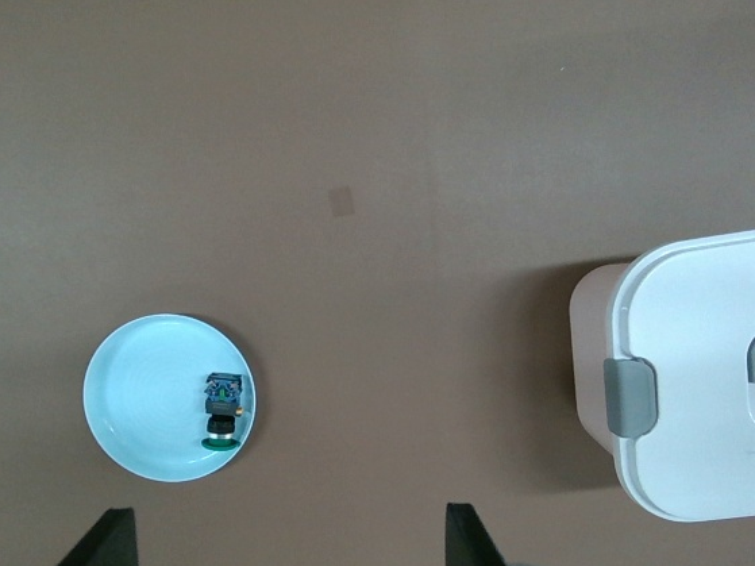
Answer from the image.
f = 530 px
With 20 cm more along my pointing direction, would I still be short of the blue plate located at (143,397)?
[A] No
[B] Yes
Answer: [B]
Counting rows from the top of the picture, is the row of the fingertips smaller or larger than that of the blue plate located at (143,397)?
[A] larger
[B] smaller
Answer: [A]
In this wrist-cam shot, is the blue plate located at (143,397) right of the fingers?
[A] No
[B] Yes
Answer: [A]
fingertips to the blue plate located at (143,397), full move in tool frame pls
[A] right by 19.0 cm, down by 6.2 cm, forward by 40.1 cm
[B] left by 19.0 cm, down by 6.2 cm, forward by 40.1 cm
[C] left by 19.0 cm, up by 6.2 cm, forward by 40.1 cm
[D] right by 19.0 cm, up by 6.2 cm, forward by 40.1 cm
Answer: [B]
